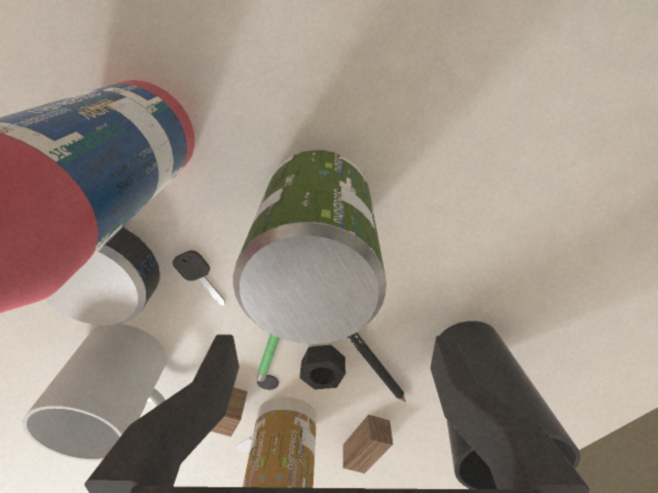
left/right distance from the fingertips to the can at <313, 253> Left: 1.0 cm
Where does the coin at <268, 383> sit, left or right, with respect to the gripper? Left
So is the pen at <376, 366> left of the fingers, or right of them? Right
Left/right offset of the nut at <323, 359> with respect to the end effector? Left: 0.9 cm
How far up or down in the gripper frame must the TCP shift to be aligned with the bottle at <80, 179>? Up: 6.7 cm
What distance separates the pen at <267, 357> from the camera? 34.3 cm
